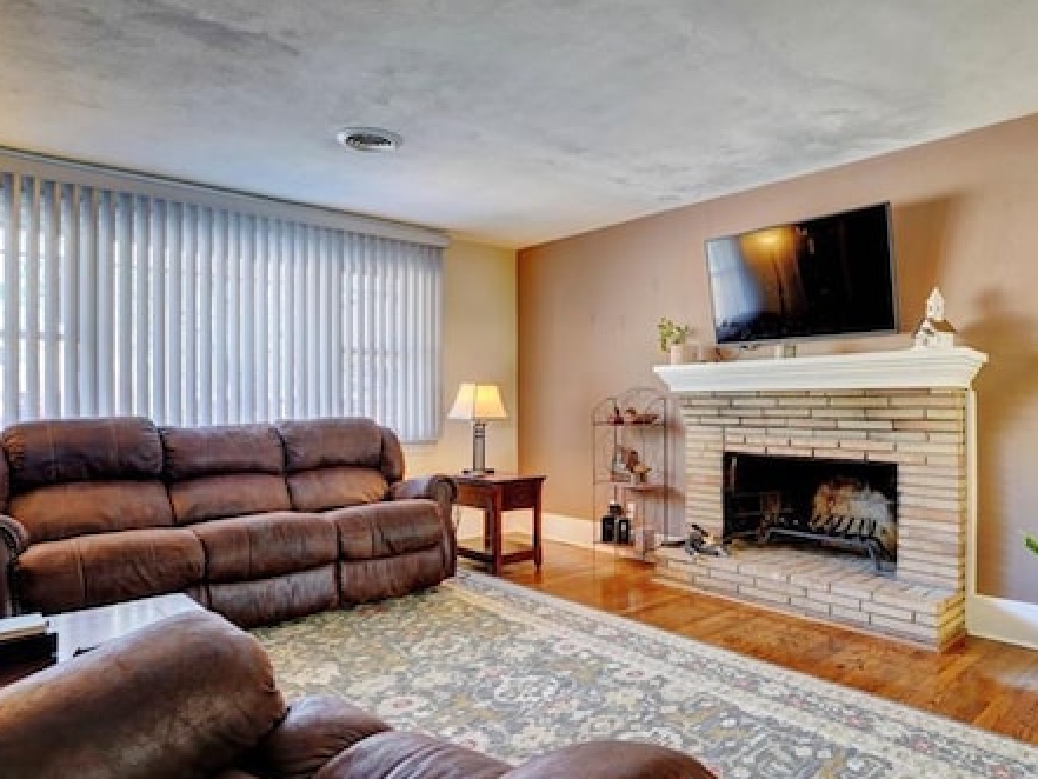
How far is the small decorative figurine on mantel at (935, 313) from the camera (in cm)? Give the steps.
Opposite edges: (935, 287), (935, 347)
Physical span ~ 28.0 cm
Span in pixels = 347 - 287 = 60 px
Focal length ~ 710 px
Depth = focal length * physical span / span in pixels = 710 * 28.0 / 60 = 331.3 cm
